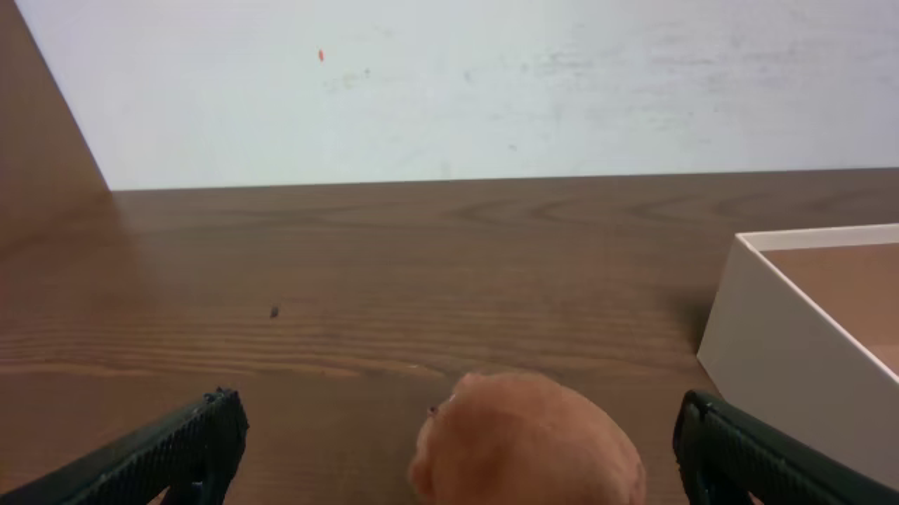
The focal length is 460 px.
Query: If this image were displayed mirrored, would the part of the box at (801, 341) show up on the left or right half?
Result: left
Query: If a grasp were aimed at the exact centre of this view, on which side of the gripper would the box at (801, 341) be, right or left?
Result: right
